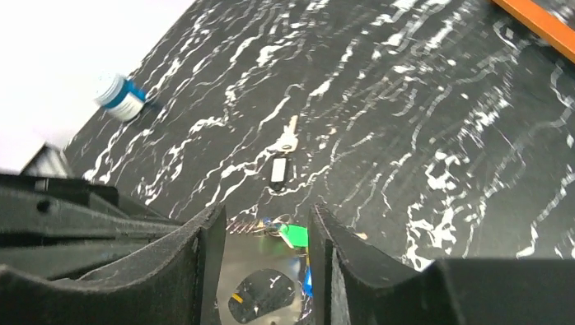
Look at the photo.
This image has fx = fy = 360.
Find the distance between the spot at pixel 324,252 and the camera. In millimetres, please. 94mm
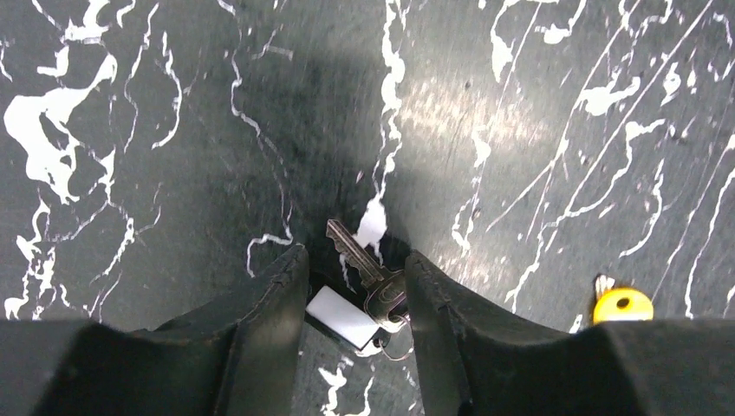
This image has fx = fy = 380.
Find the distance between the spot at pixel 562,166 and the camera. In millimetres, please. 143mm
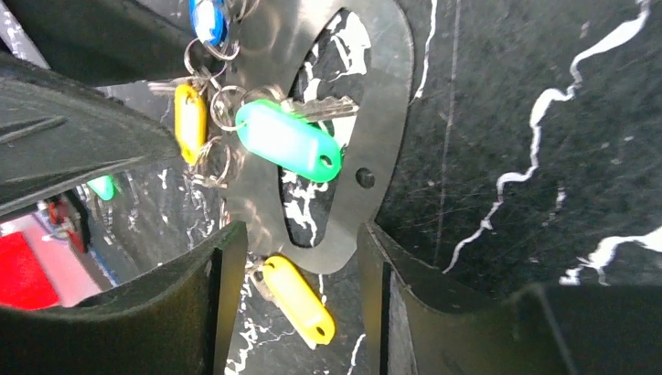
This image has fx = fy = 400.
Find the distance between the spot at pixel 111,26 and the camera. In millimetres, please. 160mm
